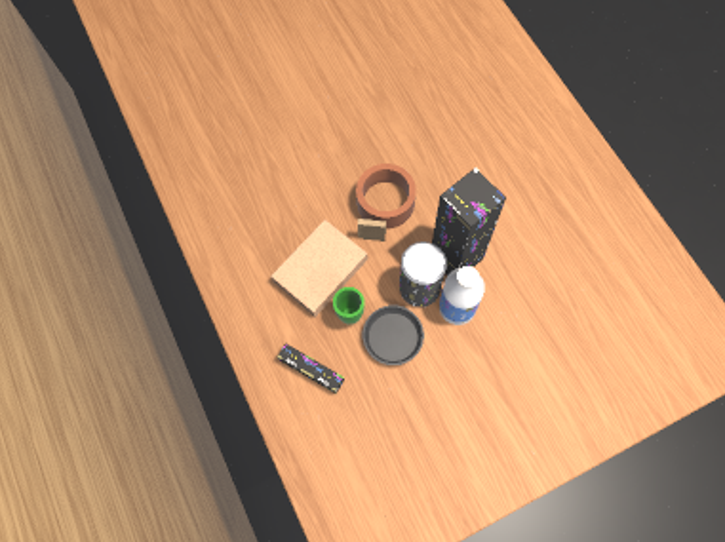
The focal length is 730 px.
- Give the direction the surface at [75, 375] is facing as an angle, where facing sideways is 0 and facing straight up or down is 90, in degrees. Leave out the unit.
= 0
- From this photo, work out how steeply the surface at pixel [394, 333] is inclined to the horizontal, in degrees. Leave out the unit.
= 0
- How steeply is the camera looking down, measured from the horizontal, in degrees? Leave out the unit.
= 71
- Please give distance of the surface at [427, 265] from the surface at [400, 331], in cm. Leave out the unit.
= 14.2
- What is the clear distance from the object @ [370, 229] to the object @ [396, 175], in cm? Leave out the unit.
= 1.2
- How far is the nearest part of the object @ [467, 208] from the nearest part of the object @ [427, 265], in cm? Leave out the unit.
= 1.3
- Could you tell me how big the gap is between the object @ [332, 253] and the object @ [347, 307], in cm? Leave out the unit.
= 1.8
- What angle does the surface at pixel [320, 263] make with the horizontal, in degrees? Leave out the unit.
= 0
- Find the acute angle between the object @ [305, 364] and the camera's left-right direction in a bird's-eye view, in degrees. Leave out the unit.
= 30
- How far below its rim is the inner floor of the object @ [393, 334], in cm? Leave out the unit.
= 1.4
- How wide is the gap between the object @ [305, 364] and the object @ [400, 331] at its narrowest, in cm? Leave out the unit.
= 5.3
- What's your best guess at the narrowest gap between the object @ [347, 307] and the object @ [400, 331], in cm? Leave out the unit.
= 0.9
